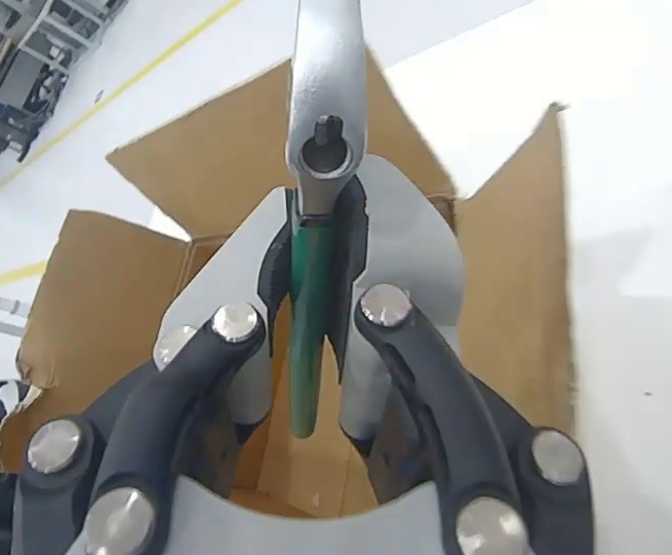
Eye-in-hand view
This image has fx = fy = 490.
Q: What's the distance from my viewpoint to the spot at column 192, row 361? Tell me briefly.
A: Looks like 8.2 cm.
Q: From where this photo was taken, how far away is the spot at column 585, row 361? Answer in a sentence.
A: It's about 37.8 cm away.
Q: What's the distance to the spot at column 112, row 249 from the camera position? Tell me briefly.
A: 45.4 cm or so.
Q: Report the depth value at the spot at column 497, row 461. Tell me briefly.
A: Approximately 7.1 cm.
